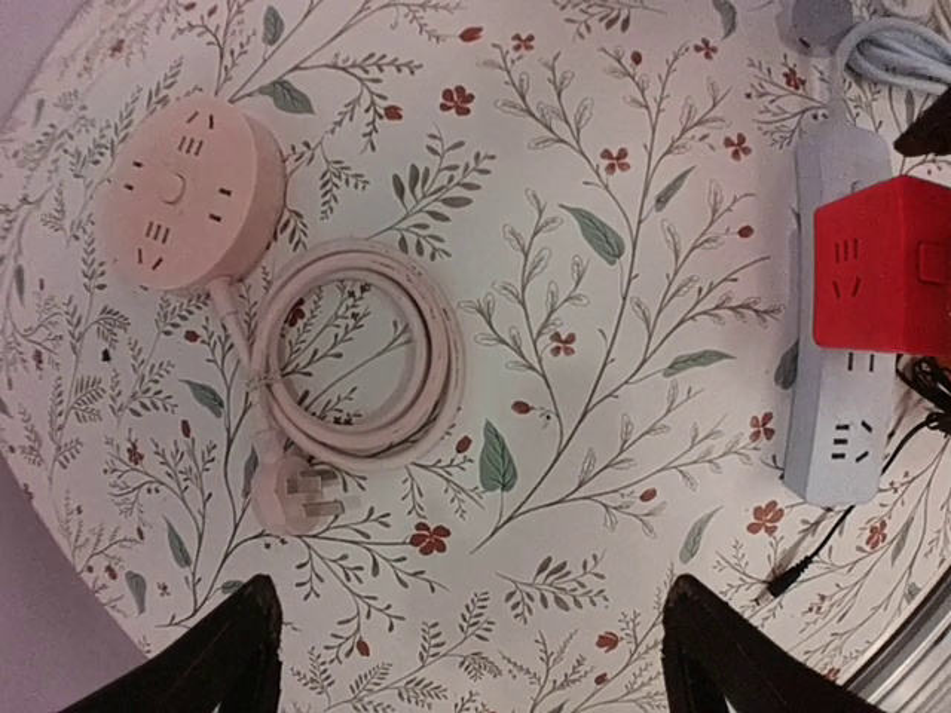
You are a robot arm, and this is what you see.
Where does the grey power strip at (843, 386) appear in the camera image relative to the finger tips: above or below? Above.
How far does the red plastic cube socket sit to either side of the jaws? Right: 13.7 cm.
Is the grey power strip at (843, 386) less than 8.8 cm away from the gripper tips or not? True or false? False.
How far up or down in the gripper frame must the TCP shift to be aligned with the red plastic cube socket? Up: 6.7 cm.
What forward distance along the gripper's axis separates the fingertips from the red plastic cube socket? Approximately 7.0 cm.
